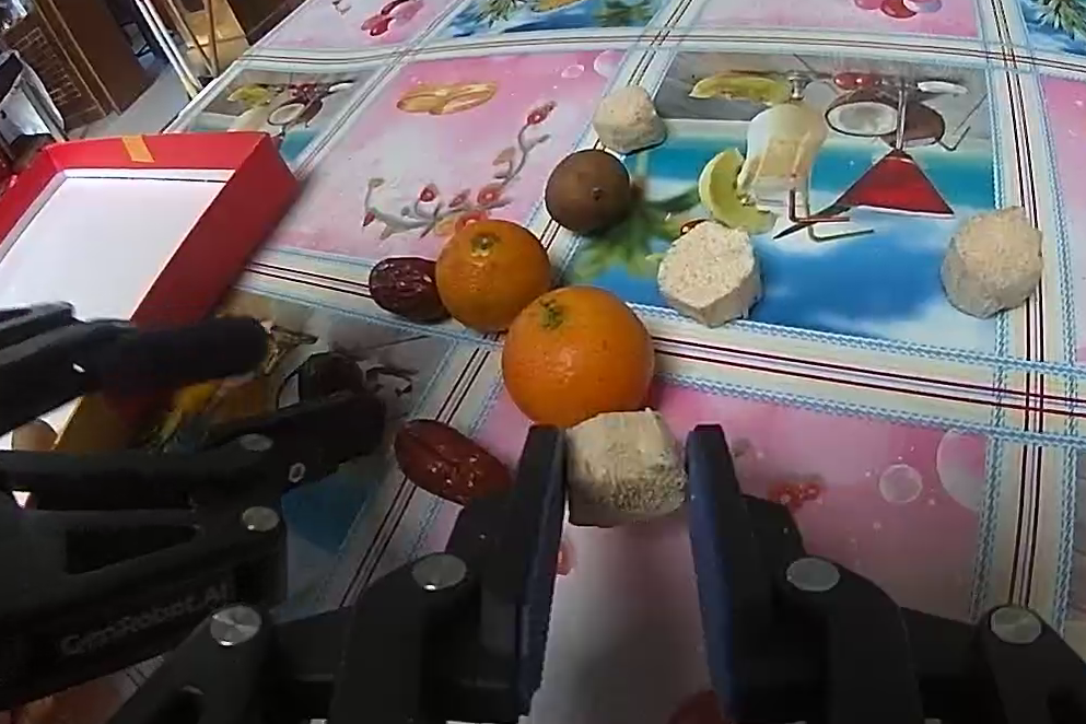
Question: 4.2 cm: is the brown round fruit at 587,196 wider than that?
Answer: no

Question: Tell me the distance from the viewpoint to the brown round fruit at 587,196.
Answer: around 19.4 cm

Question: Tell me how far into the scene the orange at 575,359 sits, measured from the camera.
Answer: around 14.3 cm

